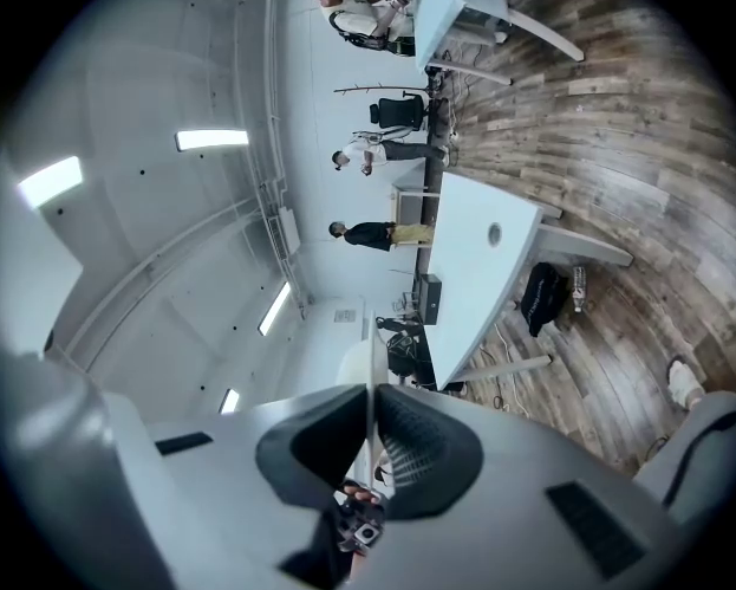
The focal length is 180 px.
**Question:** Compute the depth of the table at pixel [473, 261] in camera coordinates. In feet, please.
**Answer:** ~1.7 feet.

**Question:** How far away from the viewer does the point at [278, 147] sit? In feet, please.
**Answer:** ~7.7 feet.

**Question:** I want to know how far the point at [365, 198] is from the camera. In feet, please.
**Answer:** ~10.7 feet.

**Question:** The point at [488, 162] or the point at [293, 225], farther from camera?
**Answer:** The point at [293, 225].

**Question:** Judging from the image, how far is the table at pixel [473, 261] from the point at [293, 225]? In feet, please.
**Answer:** ~12.1 feet.

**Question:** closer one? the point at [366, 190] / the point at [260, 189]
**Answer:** The point at [260, 189].

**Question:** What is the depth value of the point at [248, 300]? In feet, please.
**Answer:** ~9.2 feet.

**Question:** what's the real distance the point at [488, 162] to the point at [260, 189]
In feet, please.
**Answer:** ~10.4 feet.

